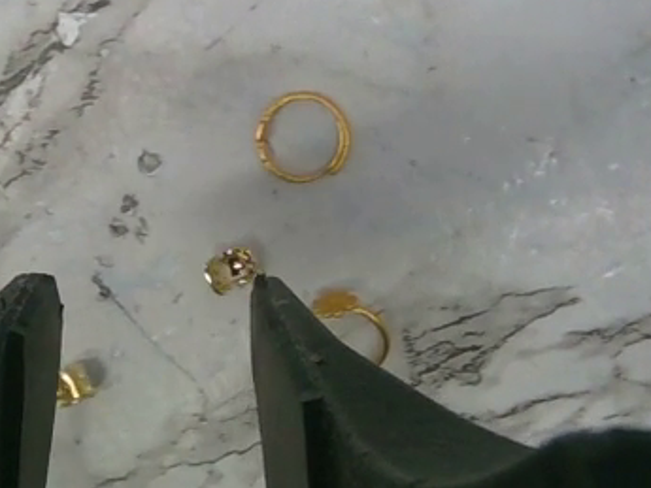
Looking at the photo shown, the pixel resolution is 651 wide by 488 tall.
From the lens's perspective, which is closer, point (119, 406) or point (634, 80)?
point (634, 80)

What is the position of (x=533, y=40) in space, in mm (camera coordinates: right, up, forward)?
(43, 44, 181)

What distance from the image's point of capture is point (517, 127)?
0.186m

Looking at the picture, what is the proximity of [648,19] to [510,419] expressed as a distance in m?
0.094

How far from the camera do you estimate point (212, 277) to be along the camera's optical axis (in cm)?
20.0

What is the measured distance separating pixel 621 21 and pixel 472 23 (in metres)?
0.029

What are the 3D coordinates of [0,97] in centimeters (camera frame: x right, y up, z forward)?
(-8.0, 3.7, 19.2)

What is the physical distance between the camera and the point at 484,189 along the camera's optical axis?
0.190 meters

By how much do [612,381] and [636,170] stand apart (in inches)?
1.91

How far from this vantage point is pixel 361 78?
185mm

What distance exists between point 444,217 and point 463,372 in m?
0.038

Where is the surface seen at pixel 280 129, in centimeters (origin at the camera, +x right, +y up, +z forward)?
(-1.1, 2.7, 18.9)

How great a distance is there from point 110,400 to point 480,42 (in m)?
0.127

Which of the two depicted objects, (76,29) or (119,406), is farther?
(119,406)

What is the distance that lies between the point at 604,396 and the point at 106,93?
135 millimetres

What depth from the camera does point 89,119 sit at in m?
0.192

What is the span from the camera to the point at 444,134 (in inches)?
7.37

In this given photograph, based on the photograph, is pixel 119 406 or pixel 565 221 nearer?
pixel 565 221

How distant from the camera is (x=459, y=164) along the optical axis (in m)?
0.189

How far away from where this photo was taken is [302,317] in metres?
0.122

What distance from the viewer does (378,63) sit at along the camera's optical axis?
184mm
